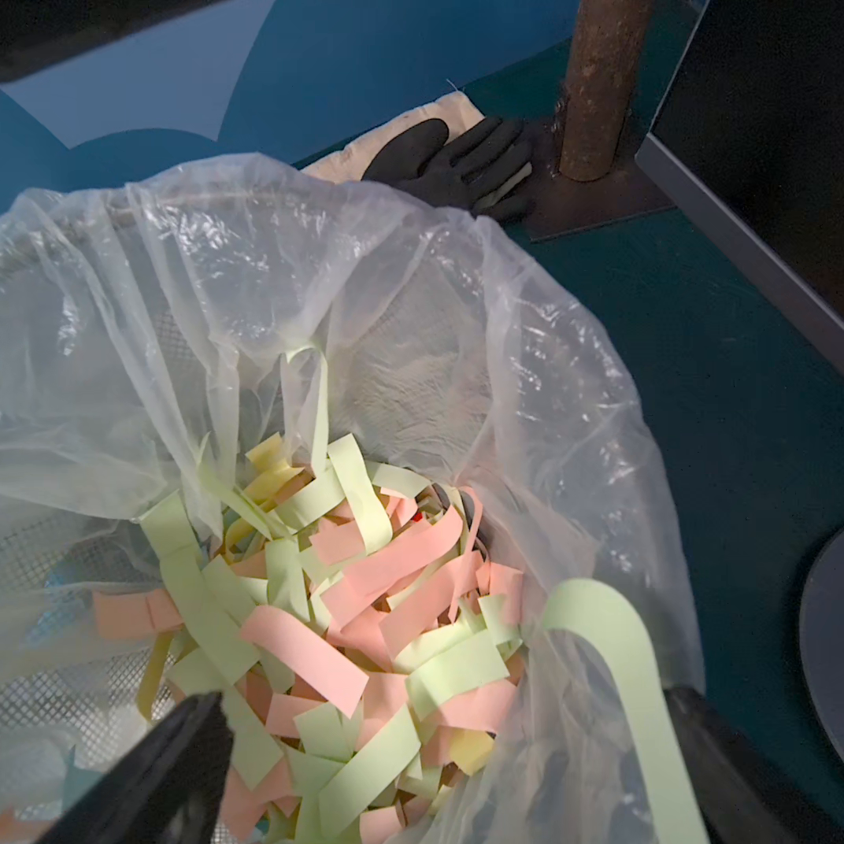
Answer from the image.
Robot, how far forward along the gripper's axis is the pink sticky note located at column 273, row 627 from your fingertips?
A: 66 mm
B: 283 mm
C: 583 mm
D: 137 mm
D

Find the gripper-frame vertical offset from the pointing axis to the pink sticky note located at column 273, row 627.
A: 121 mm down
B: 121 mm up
A

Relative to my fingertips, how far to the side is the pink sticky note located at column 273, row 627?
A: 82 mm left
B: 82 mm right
A

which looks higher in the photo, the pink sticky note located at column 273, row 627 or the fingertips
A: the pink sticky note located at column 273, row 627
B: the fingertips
A

